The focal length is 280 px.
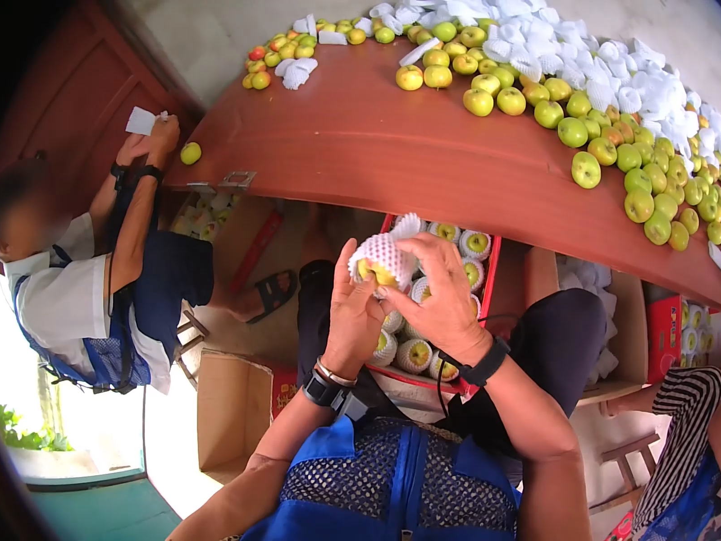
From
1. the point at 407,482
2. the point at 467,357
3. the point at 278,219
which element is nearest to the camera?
the point at 407,482

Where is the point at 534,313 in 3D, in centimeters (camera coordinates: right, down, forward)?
(24.1, 6.0, 32.9)

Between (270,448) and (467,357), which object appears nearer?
(467,357)

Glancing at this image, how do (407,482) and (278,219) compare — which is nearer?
(407,482)

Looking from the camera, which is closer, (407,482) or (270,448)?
(407,482)

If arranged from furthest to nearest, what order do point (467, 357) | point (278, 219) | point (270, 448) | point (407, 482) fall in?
point (278, 219) → point (270, 448) → point (467, 357) → point (407, 482)

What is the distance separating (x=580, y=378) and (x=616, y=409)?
0.61 m

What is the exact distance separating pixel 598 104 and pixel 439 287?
1.930ft

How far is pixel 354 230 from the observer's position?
929 millimetres

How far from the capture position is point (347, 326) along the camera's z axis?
297 mm

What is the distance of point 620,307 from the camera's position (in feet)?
1.61

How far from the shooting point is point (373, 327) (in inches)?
13.04

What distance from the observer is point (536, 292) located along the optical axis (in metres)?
0.56

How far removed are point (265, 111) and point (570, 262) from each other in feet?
3.14

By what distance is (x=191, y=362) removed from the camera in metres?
0.93

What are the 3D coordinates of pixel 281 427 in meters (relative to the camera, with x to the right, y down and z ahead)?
(-0.105, 0.194, 0.300)

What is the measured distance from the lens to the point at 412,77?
50.3 cm

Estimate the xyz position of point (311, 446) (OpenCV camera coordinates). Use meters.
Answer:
(-0.061, 0.194, 0.261)

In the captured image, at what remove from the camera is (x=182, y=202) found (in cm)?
81.2

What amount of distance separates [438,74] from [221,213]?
71.7 cm

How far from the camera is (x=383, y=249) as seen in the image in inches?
12.16

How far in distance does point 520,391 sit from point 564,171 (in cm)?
41.6

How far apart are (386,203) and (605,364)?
0.71 meters
